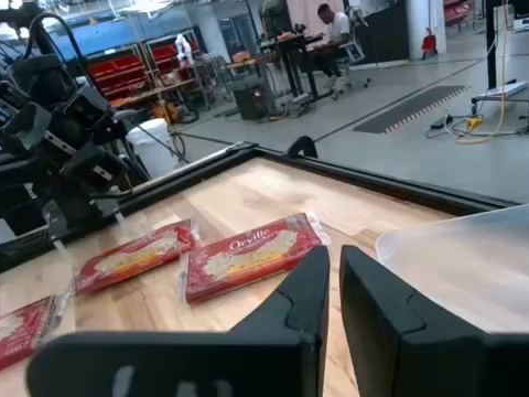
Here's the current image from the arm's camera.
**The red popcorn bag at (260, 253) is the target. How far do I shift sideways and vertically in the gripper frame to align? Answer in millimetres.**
left: 49mm, then down: 122mm

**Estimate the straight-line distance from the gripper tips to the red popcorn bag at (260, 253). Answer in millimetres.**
260mm

